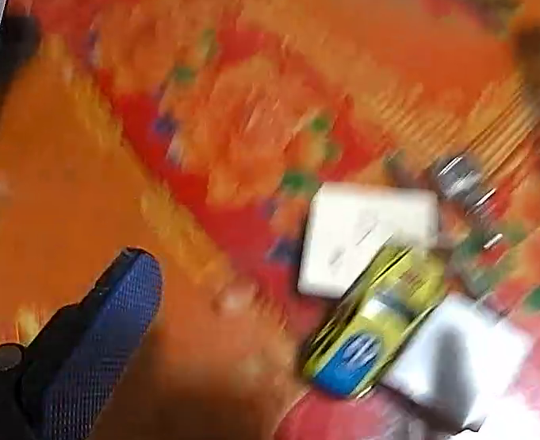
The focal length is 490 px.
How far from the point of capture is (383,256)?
17.9 cm

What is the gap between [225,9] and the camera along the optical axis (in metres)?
0.312

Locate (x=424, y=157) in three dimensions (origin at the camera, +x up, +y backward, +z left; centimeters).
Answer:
(3.2, -24.5, -8.1)

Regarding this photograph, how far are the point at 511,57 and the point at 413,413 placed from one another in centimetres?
22.3

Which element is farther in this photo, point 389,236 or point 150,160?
point 150,160

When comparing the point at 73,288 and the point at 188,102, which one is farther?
the point at 188,102

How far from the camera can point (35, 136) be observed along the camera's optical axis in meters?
0.275

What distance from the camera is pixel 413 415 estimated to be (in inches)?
7.46

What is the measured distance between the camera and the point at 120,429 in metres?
0.199

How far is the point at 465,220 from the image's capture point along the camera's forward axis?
0.226m

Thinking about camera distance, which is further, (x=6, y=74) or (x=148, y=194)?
(x=6, y=74)

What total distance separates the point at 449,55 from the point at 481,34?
3.5 centimetres

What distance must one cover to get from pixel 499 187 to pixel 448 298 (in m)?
0.085

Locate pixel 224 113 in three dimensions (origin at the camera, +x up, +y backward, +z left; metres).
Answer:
(0.059, -0.271, 0.027)

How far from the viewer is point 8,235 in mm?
246

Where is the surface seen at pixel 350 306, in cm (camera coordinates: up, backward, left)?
(-3.3, -17.9, -2.9)

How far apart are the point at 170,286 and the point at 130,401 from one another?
0.059m

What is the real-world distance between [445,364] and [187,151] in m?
0.168

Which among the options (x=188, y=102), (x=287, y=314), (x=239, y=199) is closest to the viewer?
(x=287, y=314)

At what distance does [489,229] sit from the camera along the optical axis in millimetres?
214

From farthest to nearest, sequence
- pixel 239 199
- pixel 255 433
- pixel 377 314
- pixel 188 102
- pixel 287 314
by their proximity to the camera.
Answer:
pixel 188 102 > pixel 239 199 > pixel 287 314 > pixel 255 433 > pixel 377 314

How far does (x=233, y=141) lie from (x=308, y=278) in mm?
100

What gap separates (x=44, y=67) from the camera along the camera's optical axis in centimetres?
30.2
